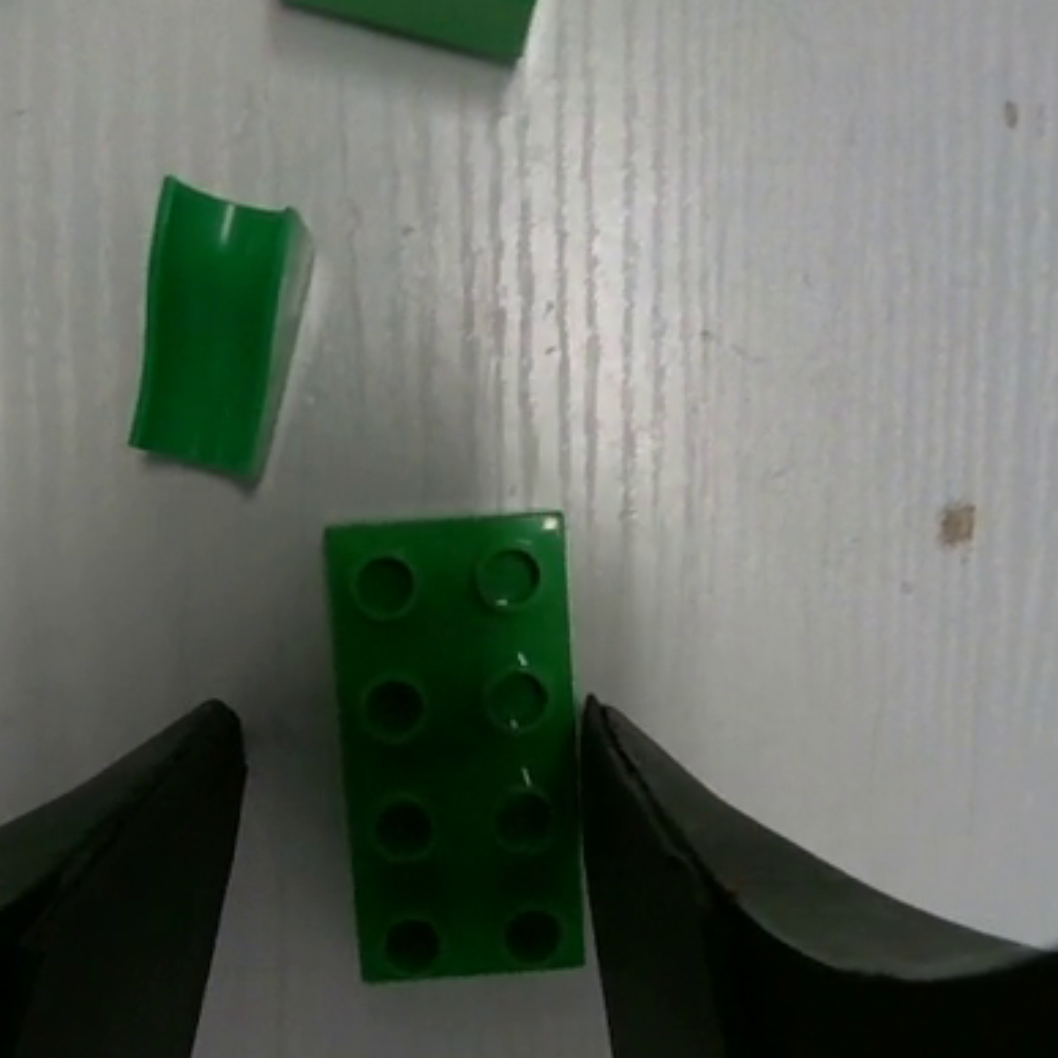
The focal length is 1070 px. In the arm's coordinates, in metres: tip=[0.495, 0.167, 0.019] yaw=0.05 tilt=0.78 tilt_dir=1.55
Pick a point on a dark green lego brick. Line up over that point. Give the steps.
Dark green lego brick: pixel (448, 609)
Spot straight below the gripper: (408, 729)
Error right in the picture ≈ 0.006 m
Error up in the picture ≈ 0.017 m
Picture right, in the arm's axes = (cos(yaw), sin(yaw)) = (cos(0.05), sin(0.05)) = (0.999, 0.050)
Picture up, in the arm's axes = (-sin(yaw), cos(yaw)) = (-0.050, 0.999)
Move = error right * picture right + error up * picture up = 0.006 * (0.999, 0.050) + 0.017 * (-0.050, 0.999) = (0.005, 0.017) m
Goal = tip + move = (0.495, 0.167) + (0.005, 0.017) = (0.500, 0.184) m
Distance to move = sqrt(0.005^2 + 0.017^2) = 0.018 m
Lined up to begin with (within 0.02 m)? 0.018 < 0.02, so yes
